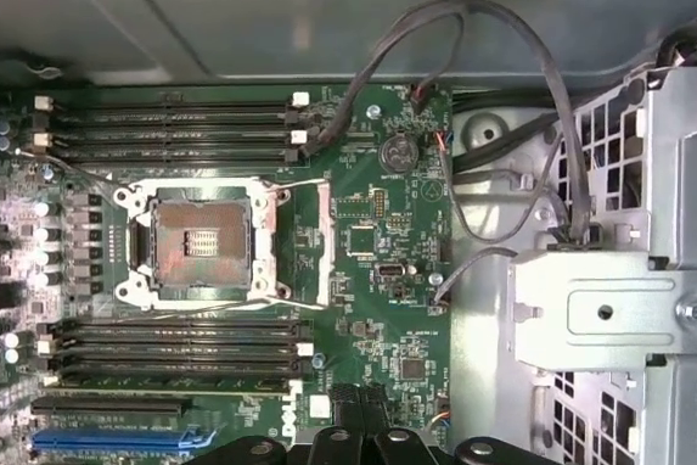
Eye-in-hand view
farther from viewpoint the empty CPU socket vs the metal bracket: empty CPU socket
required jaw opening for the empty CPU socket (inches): 2.2
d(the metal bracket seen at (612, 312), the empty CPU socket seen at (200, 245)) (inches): 8.3
